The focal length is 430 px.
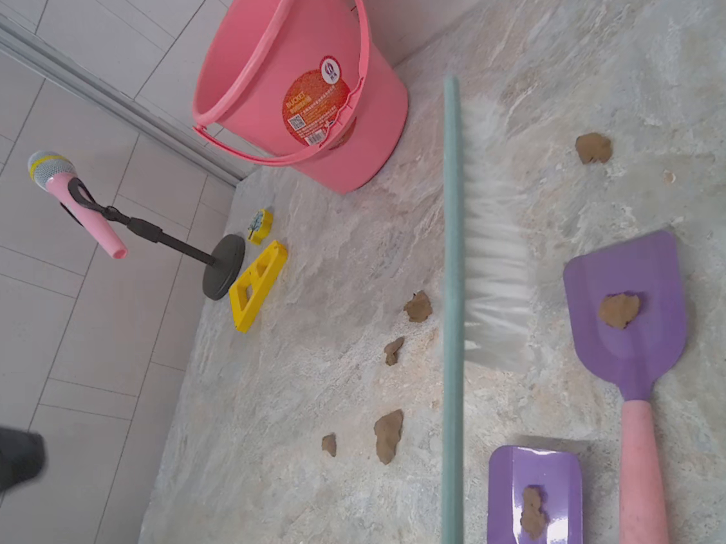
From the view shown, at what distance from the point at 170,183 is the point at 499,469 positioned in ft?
2.722

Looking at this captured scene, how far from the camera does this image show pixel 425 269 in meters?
0.439

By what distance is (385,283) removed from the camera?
0.478 meters

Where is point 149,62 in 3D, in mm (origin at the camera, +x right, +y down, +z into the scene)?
(-308, -286, 785)

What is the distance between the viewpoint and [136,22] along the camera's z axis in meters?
0.726

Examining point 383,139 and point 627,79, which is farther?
point 383,139

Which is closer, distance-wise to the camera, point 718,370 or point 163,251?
point 718,370

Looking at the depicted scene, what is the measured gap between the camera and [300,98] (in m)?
0.490

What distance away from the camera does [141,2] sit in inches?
27.40

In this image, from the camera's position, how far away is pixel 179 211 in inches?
36.28

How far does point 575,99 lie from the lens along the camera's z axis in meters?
0.377

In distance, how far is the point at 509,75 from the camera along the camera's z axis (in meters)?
0.456

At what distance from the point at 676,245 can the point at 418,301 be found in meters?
0.225

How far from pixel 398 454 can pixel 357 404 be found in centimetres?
8.0

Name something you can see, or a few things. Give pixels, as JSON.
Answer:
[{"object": "teal brush", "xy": [452, 265]}]

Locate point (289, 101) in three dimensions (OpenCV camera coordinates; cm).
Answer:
(-6.7, -15.6, 48.9)

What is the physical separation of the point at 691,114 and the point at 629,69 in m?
0.076

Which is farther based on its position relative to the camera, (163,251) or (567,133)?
(163,251)
